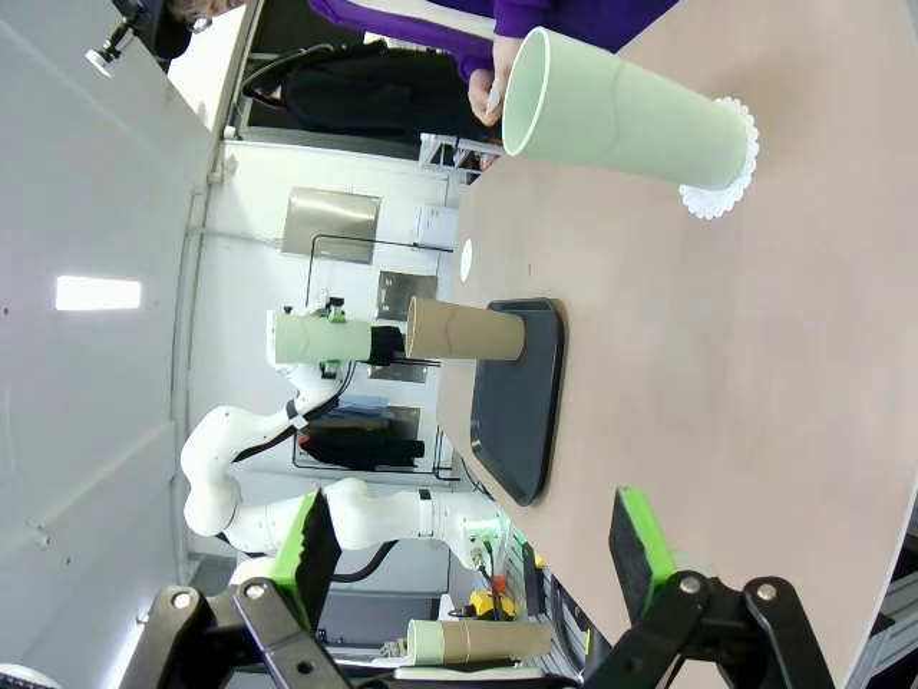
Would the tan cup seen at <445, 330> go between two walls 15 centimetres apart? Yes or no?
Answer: Yes
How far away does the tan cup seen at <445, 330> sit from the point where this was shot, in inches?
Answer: 27.1 inches
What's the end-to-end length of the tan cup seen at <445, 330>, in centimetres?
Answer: 16.1 centimetres
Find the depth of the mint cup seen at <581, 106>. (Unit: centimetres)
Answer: 27.0 centimetres
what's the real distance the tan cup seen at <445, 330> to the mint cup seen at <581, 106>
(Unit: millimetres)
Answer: 443 millimetres
